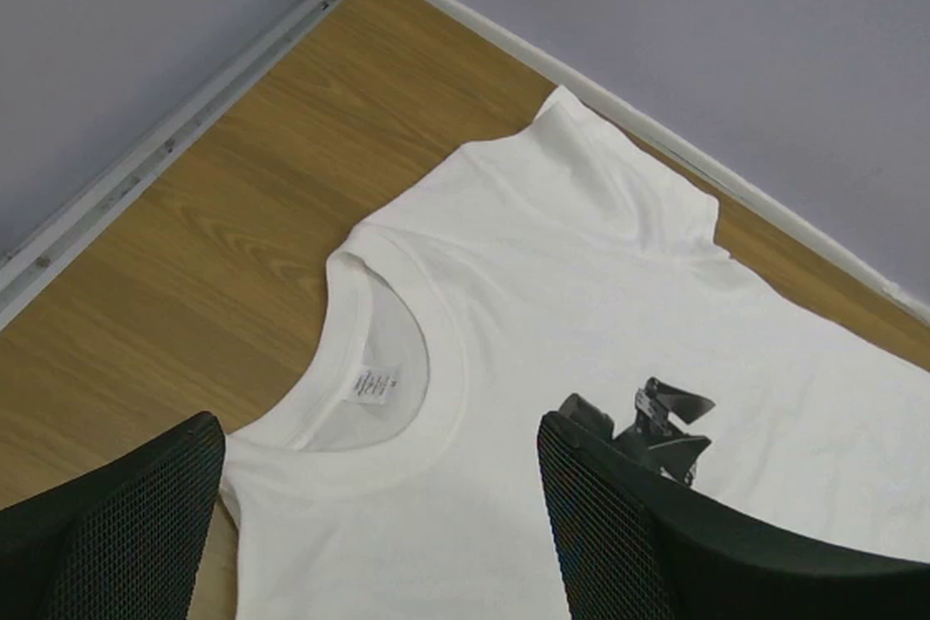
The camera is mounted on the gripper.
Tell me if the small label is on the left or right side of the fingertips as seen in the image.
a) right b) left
b
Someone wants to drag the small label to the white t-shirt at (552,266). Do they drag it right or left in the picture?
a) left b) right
b
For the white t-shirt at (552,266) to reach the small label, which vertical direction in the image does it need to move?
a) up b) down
b
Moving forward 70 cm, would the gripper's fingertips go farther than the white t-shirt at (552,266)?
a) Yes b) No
a
